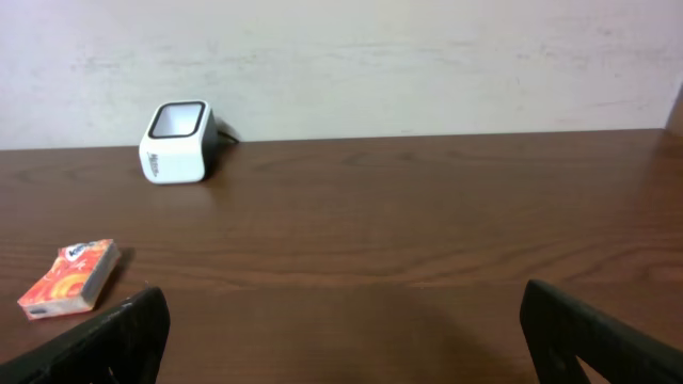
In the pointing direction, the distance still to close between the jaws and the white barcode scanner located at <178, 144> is 38.3 cm.
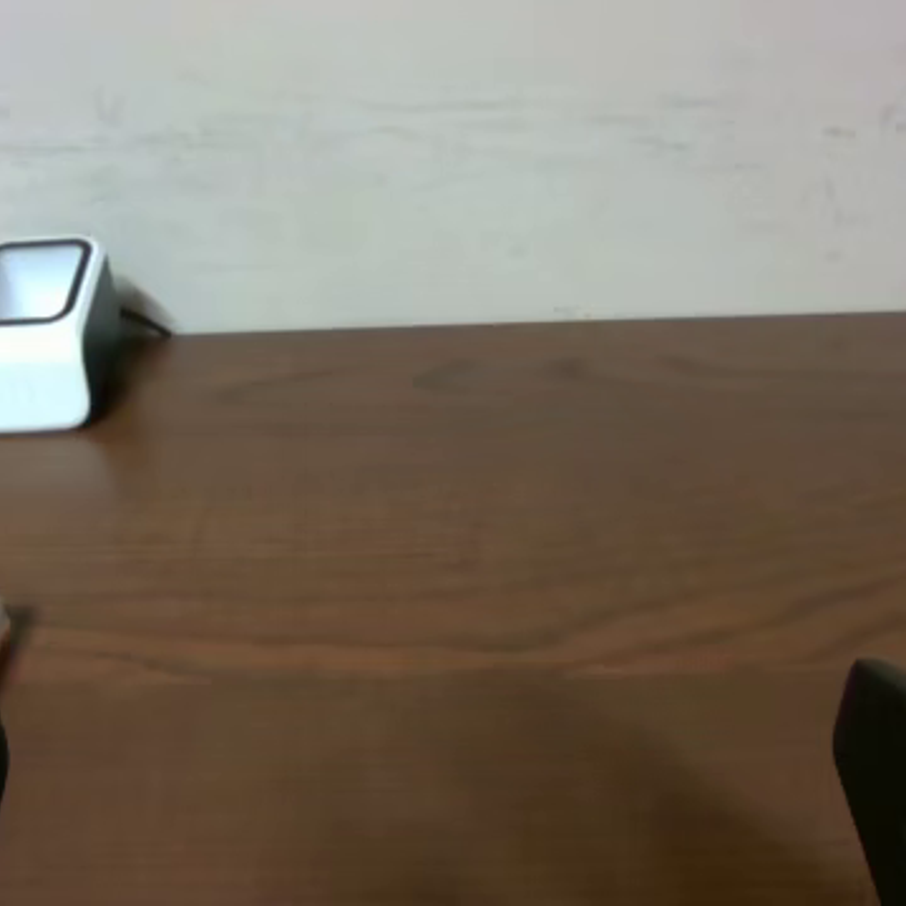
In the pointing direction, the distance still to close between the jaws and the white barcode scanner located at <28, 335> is 38.4 cm.
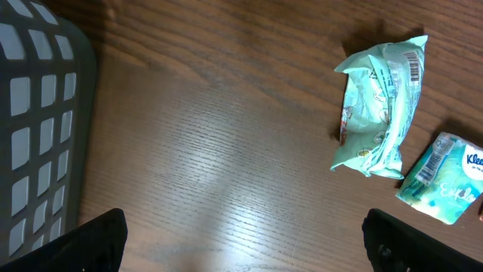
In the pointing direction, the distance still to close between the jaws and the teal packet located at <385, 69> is 11.5 cm.
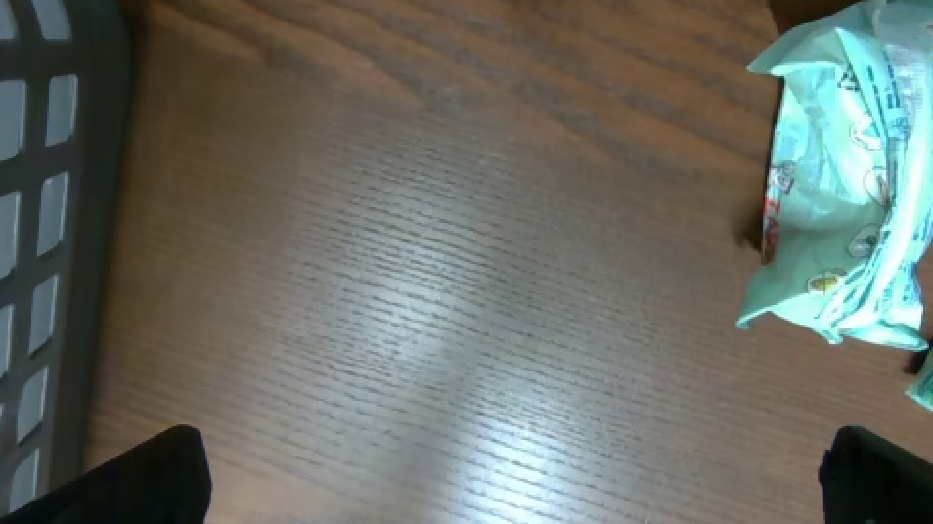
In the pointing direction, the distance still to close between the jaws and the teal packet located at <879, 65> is 11.5 cm.
